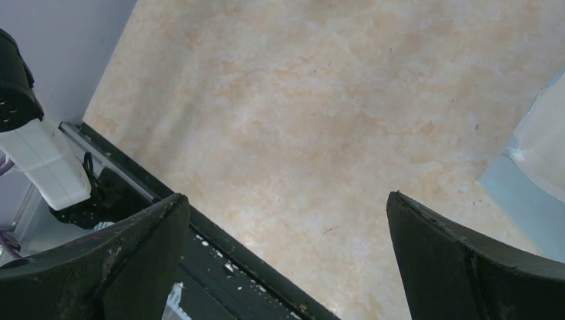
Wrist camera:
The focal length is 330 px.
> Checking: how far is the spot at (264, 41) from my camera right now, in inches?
around 22.3 inches
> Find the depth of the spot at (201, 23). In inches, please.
around 25.2 inches
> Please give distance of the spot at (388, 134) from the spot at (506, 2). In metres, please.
around 0.222 metres
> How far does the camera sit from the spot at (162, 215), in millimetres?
around 121 millimetres
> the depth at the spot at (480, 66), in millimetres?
around 407 millimetres
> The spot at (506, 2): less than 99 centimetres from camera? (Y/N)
Y
